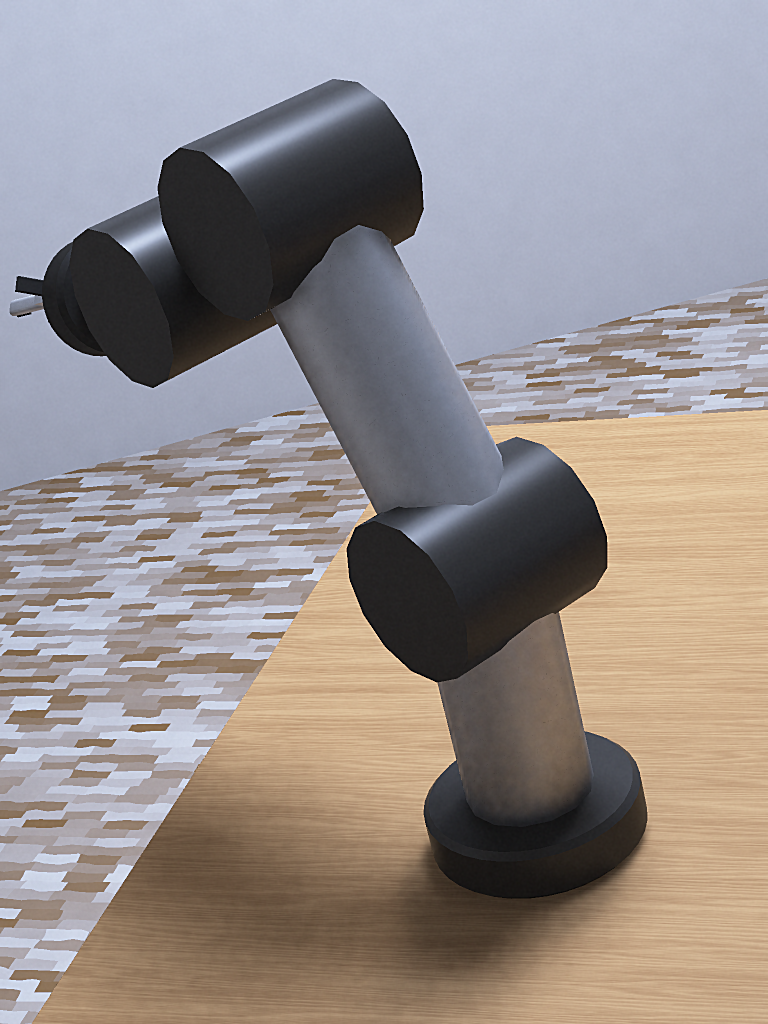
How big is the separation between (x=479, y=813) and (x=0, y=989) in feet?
5.581

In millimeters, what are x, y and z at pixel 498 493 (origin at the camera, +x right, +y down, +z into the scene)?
(65, -10, 1211)

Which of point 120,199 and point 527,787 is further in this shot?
point 120,199

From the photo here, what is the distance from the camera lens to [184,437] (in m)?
4.312

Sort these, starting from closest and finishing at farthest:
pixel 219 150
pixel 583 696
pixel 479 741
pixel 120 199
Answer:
pixel 219 150 → pixel 479 741 → pixel 583 696 → pixel 120 199

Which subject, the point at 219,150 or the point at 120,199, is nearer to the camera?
the point at 219,150

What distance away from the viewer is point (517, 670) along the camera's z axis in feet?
4.050

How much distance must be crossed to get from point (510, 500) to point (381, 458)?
0.077 metres

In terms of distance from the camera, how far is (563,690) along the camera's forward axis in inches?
49.68

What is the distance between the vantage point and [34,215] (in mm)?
4071

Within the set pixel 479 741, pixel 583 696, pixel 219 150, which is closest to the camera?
pixel 219 150

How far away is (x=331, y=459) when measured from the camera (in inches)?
160.56

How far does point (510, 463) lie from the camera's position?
1.229 m

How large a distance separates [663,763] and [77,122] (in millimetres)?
2888

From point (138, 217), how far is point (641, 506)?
567 mm

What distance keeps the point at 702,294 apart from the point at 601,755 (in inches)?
123.98

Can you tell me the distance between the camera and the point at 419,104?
4112 millimetres

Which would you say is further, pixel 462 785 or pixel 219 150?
pixel 462 785

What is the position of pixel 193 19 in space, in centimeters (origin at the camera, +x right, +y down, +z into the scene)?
(-35.3, -91.3, 397.0)

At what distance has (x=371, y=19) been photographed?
13.214ft

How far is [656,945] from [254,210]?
1.541ft

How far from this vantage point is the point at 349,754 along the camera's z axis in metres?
1.460

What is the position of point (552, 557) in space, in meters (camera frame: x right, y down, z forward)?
(0.095, 0.026, 1.211)
